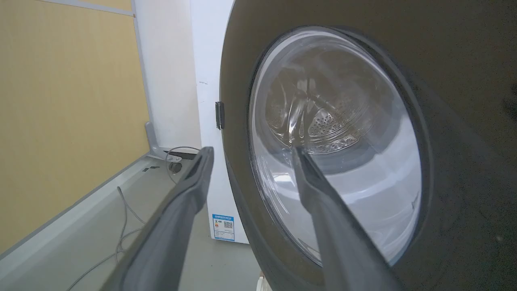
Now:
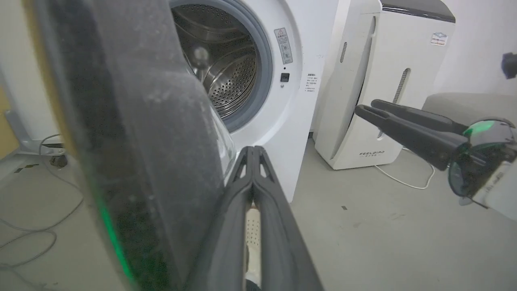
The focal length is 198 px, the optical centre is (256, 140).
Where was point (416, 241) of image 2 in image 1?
out of view
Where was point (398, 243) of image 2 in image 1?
out of view
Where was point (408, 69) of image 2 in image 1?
out of view
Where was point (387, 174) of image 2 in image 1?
out of view
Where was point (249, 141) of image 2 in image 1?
[364, 184]
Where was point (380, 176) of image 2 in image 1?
out of view
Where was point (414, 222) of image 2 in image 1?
out of view
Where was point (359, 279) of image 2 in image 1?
out of view
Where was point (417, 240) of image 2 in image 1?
out of view
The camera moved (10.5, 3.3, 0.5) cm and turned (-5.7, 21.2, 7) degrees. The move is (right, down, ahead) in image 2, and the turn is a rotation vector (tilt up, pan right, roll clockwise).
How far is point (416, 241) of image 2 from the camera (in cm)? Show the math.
In image 1: out of view, so can't triangulate
Estimated depth ≈ 64.2 cm
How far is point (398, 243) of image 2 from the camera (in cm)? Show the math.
In image 1: out of view, so can't triangulate
Estimated depth ≈ 63.5 cm
